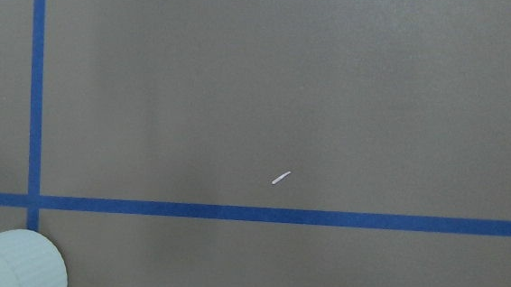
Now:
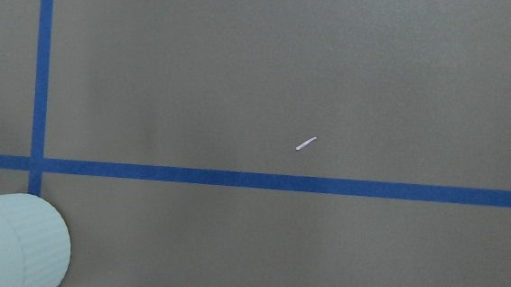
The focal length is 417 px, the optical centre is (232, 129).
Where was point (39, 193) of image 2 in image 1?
[37, 228]
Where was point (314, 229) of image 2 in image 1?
[291, 258]
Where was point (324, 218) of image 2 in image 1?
[300, 248]
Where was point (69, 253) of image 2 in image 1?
[66, 284]
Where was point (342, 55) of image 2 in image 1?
[313, 94]
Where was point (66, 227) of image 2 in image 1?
[62, 260]
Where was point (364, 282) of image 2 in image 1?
out of view
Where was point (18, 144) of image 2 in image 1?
[16, 183]
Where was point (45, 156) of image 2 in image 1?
[41, 193]
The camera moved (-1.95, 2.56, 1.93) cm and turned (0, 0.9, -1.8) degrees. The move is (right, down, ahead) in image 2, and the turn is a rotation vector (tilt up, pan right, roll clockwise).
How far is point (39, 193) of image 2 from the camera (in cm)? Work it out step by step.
Same point in image 1: (37, 228)
Lens distortion: small
Without the rotation = (37, 228) rotated by (0, -0.9, 1.8) degrees = (26, 222)
Parallax in y = 222 − 193 = 29 px
Pixels from centre = 222 − 129 = 93 px
Depth = (focal length × move down − pixels from centre × move ahead) / parallax = (417 × 2.56 − 93 × 1.93) / 29 = (1067.52 − 179.49) / 29 = 888.03 / 29 = 30.6 cm
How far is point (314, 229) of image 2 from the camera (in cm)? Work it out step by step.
Same point in image 1: (291, 258)
Lens distortion: small
Without the rotation = (291, 258) rotated by (0, -0.9, 1.8) degrees = (280, 259)
Parallax in x = 280 − 314 = -34 px
Pixels from centre = 280 − 232 = 48 px
Depth = (focal length × move right − pixels from centre × move ahead) / parallax = (417 × (-1.95) − 48 × 1.93) / (-34) = (-813.15 − 92.64) / (-34) = -905.79 / (-34) = 26.6 cm
